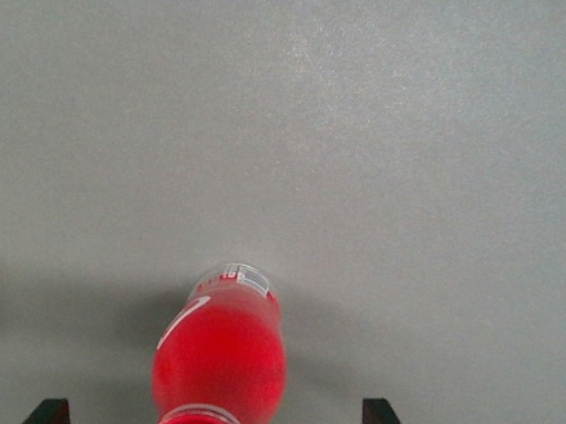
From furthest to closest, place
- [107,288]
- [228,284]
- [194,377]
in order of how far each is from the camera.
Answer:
[107,288] > [228,284] > [194,377]

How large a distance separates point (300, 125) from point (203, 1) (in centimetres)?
8.7

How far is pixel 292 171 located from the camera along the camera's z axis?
286 mm

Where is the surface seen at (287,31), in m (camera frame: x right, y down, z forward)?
(0.002, -0.100, 0.282)

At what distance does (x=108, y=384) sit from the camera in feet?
0.940

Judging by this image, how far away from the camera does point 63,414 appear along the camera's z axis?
0.424 ft

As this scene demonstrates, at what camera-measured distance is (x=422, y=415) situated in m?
0.302

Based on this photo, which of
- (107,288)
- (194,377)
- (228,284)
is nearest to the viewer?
(194,377)

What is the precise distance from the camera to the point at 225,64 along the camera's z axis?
0.280 metres

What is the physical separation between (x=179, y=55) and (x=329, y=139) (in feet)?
0.317

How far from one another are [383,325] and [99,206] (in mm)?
181

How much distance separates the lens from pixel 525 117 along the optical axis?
11.58 inches

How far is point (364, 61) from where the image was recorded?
28.6 centimetres

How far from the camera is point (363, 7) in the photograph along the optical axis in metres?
0.284

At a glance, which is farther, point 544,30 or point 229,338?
point 544,30

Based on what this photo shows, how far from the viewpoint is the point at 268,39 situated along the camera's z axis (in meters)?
0.281

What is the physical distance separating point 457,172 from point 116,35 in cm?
20.8

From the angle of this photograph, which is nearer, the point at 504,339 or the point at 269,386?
the point at 269,386

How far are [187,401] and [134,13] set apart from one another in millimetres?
223

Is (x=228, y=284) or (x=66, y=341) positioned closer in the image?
(x=228, y=284)

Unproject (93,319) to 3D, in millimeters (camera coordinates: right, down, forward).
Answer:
(-113, 64, 283)

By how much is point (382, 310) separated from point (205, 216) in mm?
118

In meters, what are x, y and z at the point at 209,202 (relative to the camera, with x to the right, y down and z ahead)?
(-0.043, -0.005, 0.284)
